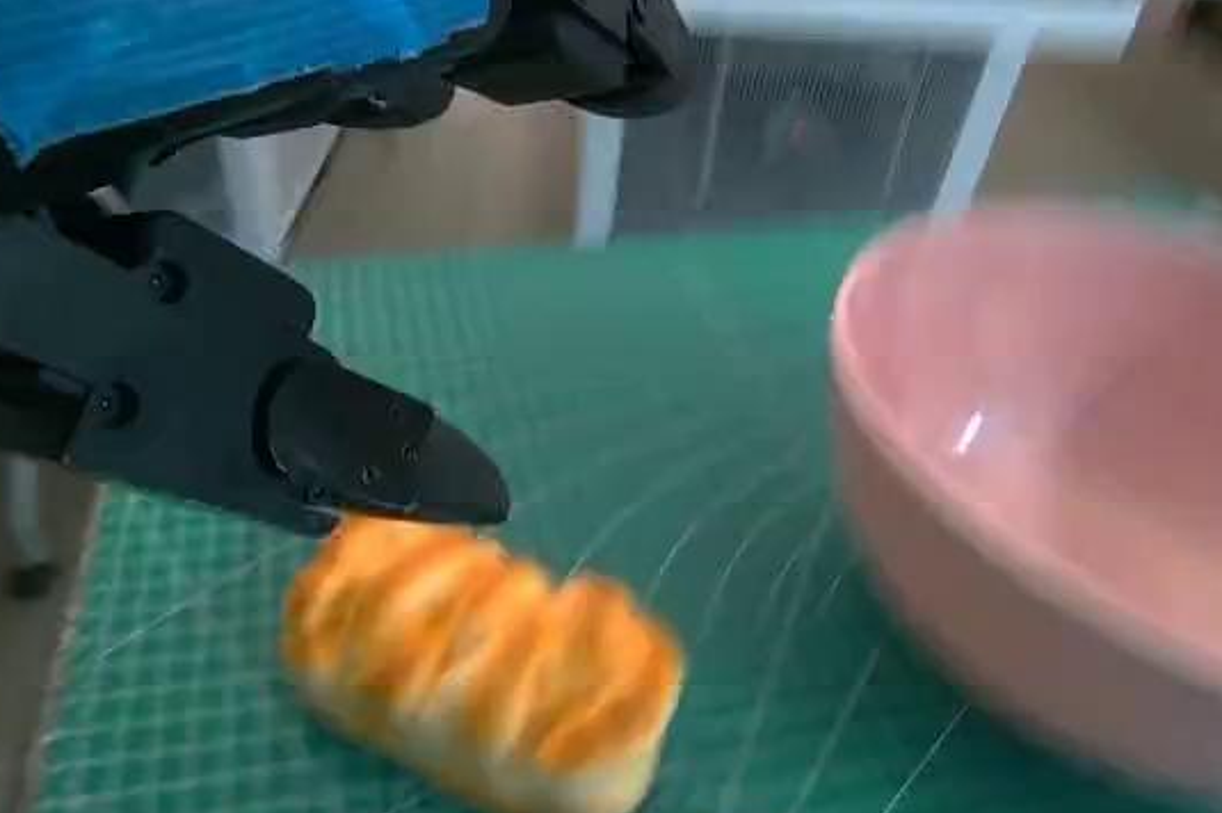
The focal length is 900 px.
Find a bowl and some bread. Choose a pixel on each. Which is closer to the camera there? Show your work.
Bowl: pixel (1063, 492), depth ≈ 31.3 cm
Bread: pixel (480, 667), depth ≈ 21.1 cm
Compare the depths: 21.1 < 31.3
Closer: bread
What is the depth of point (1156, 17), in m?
2.741
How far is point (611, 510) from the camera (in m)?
0.318
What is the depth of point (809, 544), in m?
0.309
